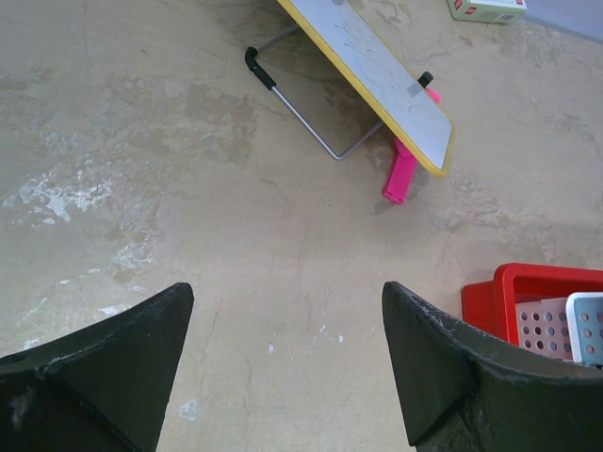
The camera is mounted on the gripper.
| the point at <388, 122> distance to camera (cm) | 26.9 |
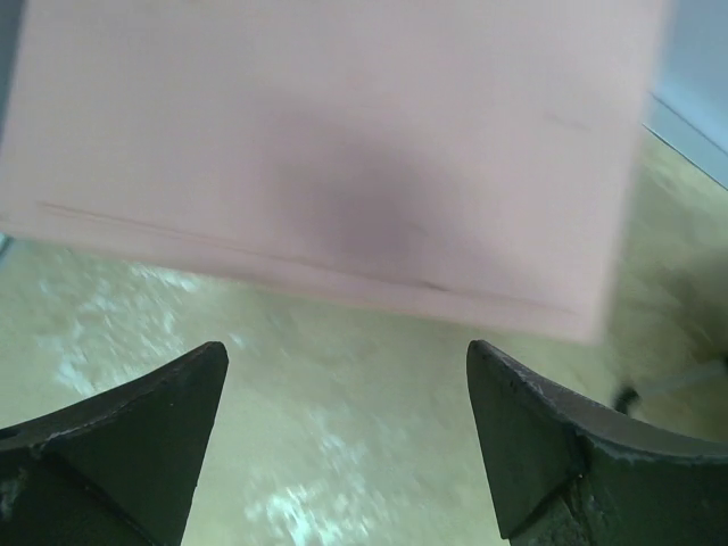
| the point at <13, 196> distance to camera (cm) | 16.6 |
